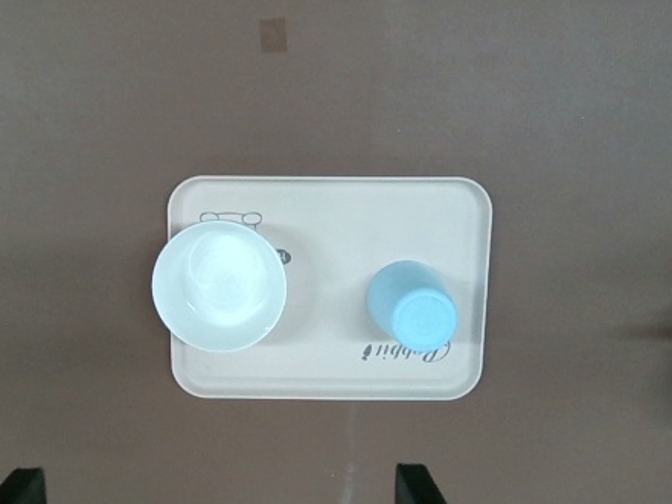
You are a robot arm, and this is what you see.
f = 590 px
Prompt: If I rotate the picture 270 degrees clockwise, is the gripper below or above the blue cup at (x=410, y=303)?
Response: below

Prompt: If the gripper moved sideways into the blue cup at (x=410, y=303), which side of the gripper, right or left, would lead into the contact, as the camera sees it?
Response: right

